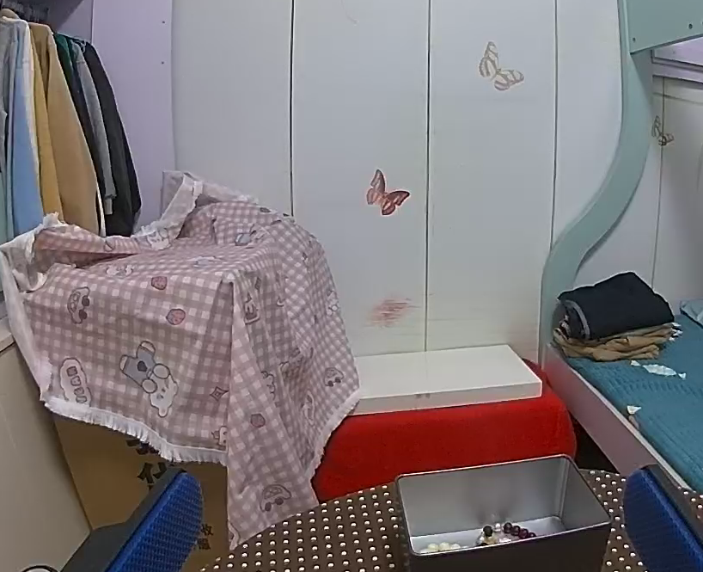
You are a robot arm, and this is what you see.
What's the straight distance from the grey metal tin located at (504, 571) over to the spot at (124, 379), in centimetres? Digits only.

75.0

Is it more than 190cm from the camera to the white board located at (449, 379)? Write 1 for yes and 0 for no.

0

Is the camera more than 36cm away from the pink checked cloth located at (191, 333)? Write 1 for yes and 0 for no.

1

What's the depth of the grey metal tin located at (504, 571) in this frame, in centimetres? Digits only.

30.7

Need the closer of the spot at (194, 367) and the spot at (100, 70) to the camera.

spot at (194, 367)

What is the depth value of the spot at (124, 379), in centimetres? Digits only.

86.4

Let me check the distance from the white board located at (449, 379) to the pink checked cloth located at (191, 333). (in centimetres) Digits only.

84.2

Let me know how far beyond the spot at (662, 402) the spot at (127, 156) sits along the viewing direction. (in centimetres) Digits only.

23.2

